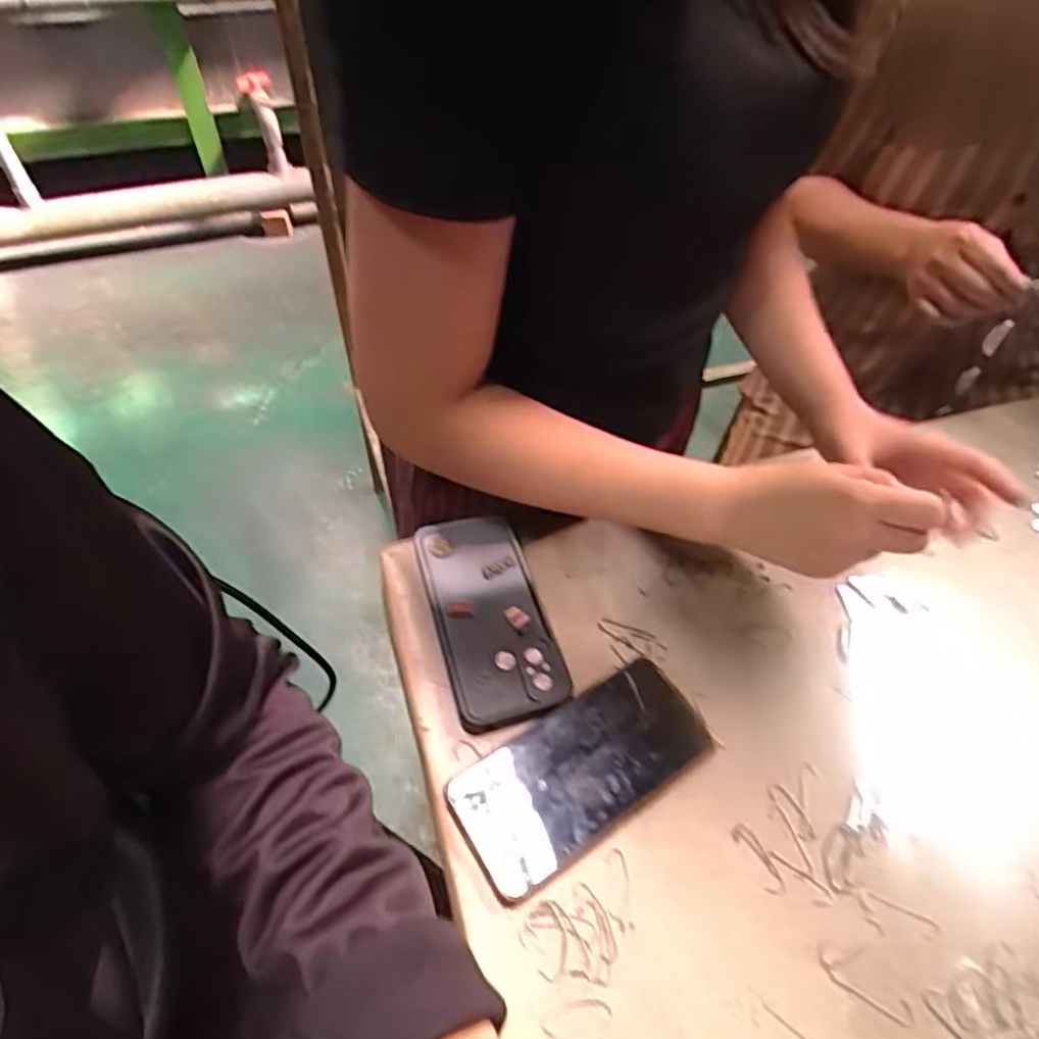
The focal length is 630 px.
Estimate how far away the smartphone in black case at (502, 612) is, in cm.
47.2
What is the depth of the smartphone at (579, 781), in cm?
40.5
